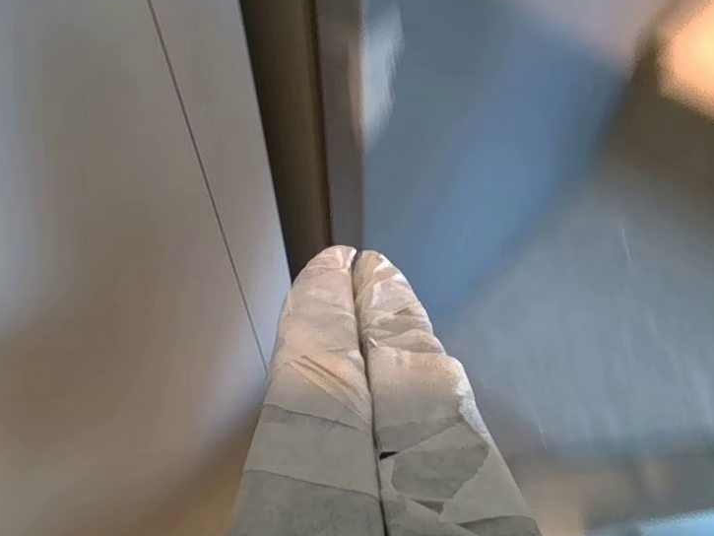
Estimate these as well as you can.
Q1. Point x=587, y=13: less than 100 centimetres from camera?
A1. yes

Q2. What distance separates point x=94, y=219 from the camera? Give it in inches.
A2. 17.8

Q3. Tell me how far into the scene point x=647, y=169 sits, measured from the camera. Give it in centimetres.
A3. 123.6

